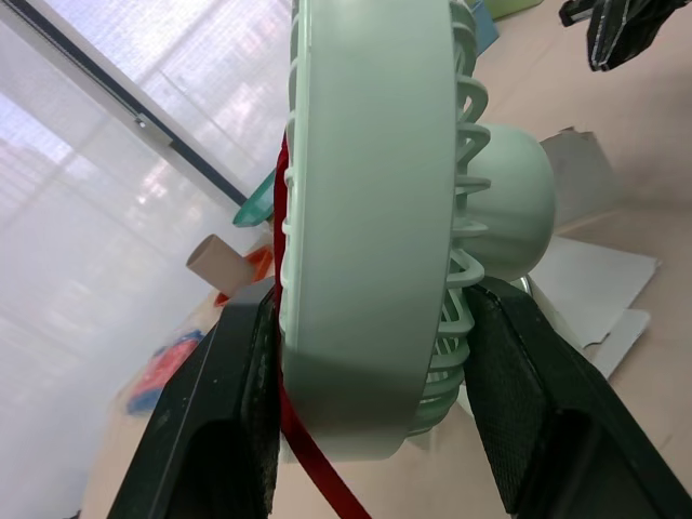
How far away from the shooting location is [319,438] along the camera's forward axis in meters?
0.075

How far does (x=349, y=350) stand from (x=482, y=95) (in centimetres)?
5.2

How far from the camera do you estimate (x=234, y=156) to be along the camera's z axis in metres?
0.915

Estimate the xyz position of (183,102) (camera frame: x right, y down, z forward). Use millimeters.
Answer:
(-332, -312, 856)

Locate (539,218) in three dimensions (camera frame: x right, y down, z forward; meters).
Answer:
(0.052, -0.010, 0.115)

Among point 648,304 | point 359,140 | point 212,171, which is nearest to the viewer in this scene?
point 359,140

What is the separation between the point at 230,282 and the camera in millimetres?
686

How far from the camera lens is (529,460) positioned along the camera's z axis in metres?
0.061

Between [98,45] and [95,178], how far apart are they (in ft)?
0.808

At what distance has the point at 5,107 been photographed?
752 millimetres

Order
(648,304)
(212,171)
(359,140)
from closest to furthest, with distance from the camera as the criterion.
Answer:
(359,140), (648,304), (212,171)

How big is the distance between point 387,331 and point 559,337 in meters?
0.028

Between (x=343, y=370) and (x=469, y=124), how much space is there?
4.5cm

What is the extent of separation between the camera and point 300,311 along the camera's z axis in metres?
0.061

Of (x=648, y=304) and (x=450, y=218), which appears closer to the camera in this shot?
(x=450, y=218)

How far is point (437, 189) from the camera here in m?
0.060

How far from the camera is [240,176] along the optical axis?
93.0 centimetres

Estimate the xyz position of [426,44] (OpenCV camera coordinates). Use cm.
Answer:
(1.2, -3.1, 6.2)

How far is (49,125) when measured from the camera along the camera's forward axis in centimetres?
78.1

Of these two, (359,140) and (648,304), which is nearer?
(359,140)

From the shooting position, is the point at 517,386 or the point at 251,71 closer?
the point at 517,386

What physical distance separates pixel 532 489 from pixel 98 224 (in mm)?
956

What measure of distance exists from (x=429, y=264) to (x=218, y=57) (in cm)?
93.5
